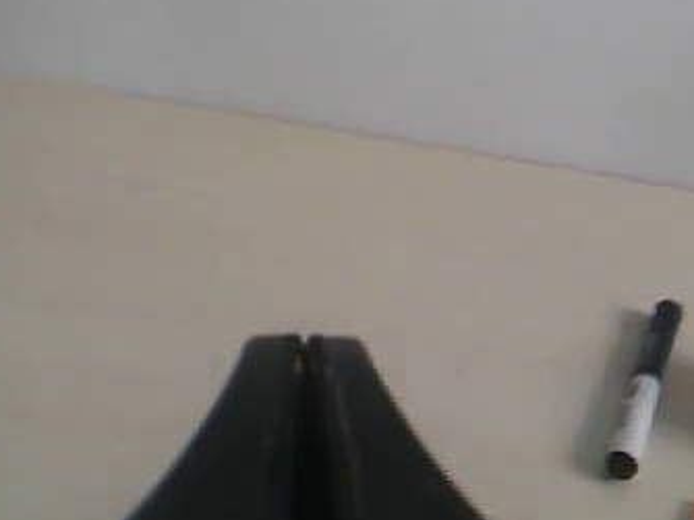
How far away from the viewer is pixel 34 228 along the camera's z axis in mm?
562

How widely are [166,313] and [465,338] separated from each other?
0.165 m

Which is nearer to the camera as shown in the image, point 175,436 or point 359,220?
point 175,436

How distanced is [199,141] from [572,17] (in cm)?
25.8

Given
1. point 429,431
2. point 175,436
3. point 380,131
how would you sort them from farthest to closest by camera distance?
point 380,131 > point 429,431 > point 175,436

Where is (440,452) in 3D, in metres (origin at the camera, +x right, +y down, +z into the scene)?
(0.045, 0.092, 0.512)

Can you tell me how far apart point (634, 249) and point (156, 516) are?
0.632m

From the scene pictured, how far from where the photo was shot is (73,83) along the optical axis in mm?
678

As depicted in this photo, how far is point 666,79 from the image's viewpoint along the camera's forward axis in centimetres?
69.7

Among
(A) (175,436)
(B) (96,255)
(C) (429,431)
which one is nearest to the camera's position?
(A) (175,436)

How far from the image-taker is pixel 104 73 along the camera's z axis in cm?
67.6

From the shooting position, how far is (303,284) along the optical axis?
57.9 centimetres

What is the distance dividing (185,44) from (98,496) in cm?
32.4

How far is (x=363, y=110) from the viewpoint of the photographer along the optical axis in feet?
2.311

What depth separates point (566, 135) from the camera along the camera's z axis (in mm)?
724

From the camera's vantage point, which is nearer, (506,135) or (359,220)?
(359,220)

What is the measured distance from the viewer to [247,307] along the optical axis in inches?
21.84

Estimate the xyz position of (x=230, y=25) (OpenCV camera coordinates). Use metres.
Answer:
(-0.076, -0.154, 0.656)

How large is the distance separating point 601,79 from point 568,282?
0.503 ft

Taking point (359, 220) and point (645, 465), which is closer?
point (645, 465)

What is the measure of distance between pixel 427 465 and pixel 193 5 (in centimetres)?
59.2

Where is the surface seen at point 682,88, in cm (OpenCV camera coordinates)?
(22.9, -11.8, 70.2)

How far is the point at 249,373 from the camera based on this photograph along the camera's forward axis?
0.105m
